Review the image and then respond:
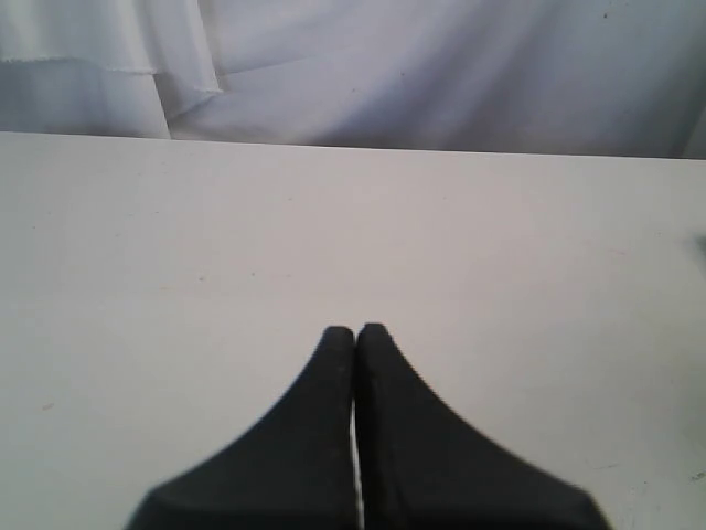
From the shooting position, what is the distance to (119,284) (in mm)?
444

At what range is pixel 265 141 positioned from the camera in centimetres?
86.2

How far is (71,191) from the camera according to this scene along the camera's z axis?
0.58 metres

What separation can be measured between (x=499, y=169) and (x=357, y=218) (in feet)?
0.67

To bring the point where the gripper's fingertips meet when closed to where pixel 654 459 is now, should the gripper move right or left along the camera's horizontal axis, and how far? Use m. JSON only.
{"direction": "right", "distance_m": 0.171}

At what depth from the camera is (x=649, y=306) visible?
1.406 ft

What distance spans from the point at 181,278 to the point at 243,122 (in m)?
0.45

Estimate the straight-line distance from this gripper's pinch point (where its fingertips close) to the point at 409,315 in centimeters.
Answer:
30.0

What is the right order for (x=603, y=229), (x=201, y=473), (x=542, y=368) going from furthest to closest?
1. (x=603, y=229)
2. (x=542, y=368)
3. (x=201, y=473)

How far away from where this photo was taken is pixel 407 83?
80.0cm

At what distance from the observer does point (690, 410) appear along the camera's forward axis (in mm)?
343

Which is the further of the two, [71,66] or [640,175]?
[71,66]

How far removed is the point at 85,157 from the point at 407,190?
386mm

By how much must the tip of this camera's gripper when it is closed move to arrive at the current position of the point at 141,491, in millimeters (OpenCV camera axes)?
(-113, 102, 172)

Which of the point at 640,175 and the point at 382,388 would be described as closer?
the point at 382,388

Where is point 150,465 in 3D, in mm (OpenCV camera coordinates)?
(-112, 125, 305)

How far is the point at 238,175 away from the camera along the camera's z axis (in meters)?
0.62

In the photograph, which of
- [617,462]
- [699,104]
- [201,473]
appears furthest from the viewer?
[699,104]

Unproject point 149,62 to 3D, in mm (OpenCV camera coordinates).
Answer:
(-283, -250, 768)

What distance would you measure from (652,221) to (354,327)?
337 millimetres

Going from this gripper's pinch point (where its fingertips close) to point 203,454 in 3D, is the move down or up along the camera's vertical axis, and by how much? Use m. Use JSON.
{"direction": "down", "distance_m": 0.089}

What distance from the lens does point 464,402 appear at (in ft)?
1.13

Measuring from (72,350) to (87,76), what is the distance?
1.710ft

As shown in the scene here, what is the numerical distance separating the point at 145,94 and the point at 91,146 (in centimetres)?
13.0

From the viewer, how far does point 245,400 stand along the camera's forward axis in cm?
34.4

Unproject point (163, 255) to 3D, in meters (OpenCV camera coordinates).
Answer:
(-0.165, 0.013, 0.480)

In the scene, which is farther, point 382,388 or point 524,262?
point 524,262
